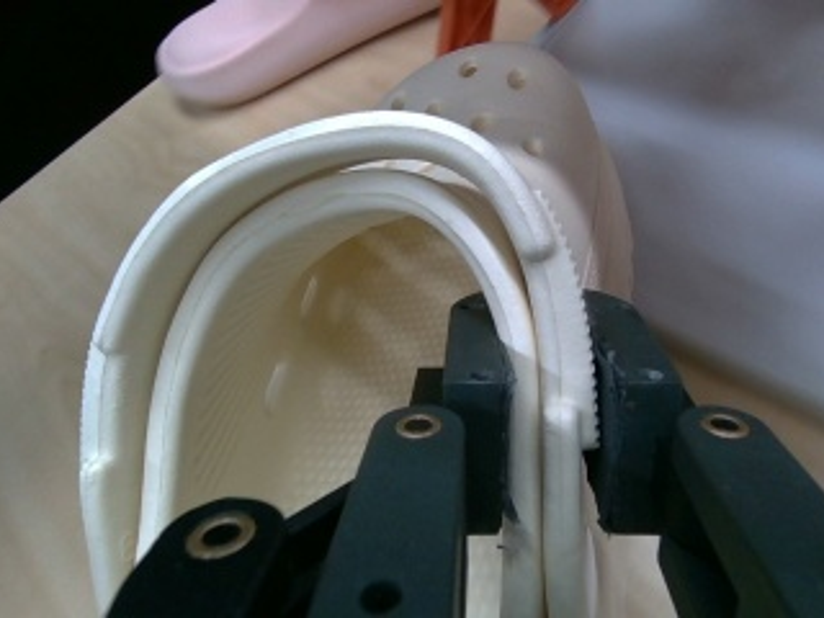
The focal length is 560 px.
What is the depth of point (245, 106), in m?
0.347
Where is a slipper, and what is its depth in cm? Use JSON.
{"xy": [294, 276], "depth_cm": 13.8}
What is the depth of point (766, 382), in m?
0.180
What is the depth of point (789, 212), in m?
0.209
